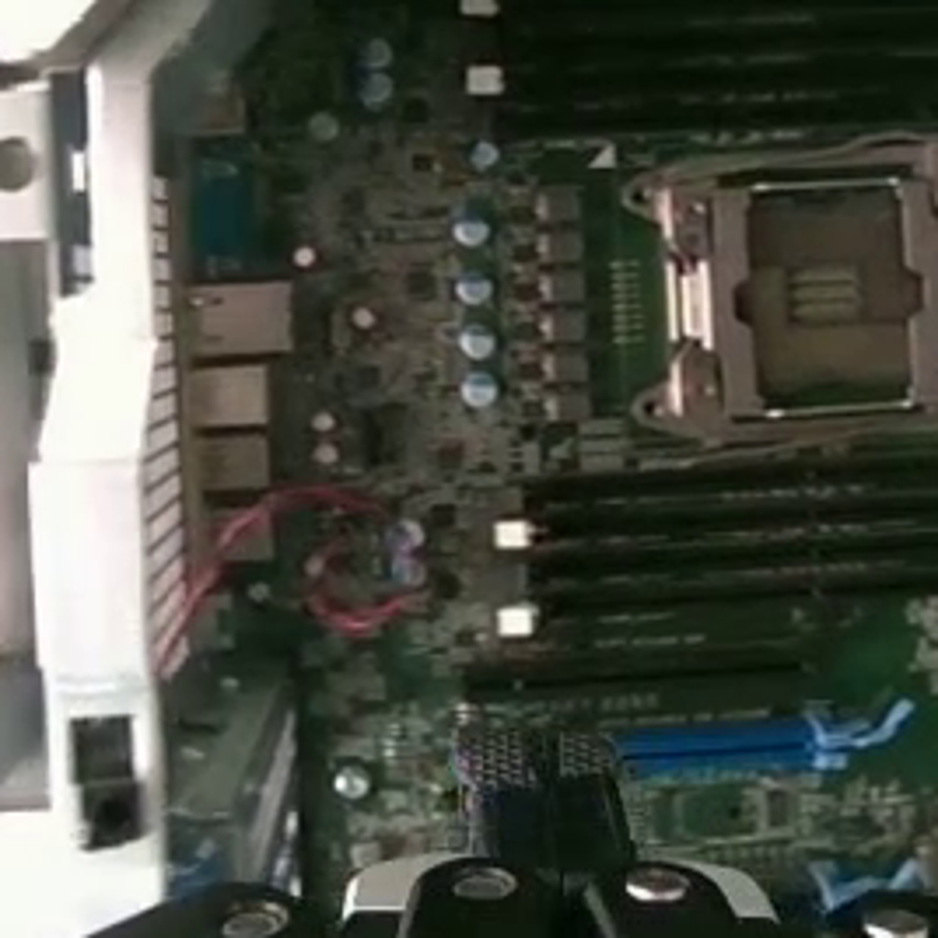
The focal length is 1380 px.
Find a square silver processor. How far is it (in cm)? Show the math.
Position in the image: (831, 267)
Endpoints: (811, 153), (829, 429)
Size in pixels = √((829 − 811)² + (429 − 153)²) = 277 px
Actual size ≈ 7.2 cm
Distance from the camera = focal length × actual size ÷ size in pixels = 1380 × 7.2 ÷ 277 = 35.9 cm
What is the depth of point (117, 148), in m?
0.23
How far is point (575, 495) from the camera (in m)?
0.36
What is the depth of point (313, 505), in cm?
35.5
